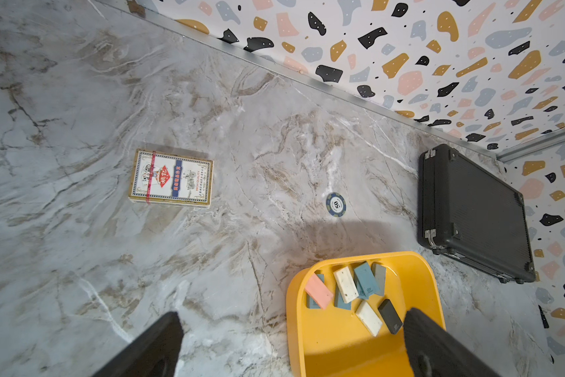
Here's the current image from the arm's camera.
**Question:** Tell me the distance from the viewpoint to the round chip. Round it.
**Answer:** Around 0.39m.

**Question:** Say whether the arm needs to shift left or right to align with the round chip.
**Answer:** Right.

